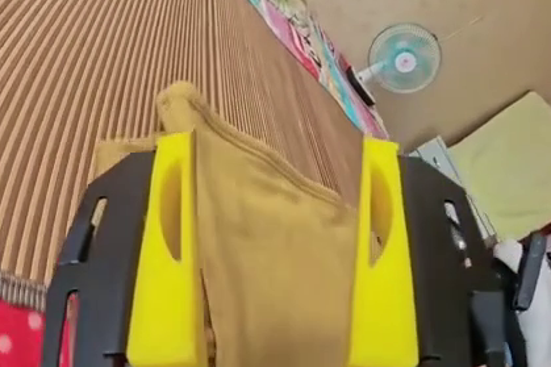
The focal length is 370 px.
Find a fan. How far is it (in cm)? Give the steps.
Position in the image: (403, 59)
Opposite edges: (373, 42), (420, 88)
Apparent size = √((420 - 373)² + (88 - 42)²) = 66 px
Real size ≈ 38.2 cm
Distance = focal length · real size / apparent size = 370 · 38.2 / 66 = 214.2 cm
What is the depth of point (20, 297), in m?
0.178
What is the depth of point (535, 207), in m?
2.422
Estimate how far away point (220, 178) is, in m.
0.443
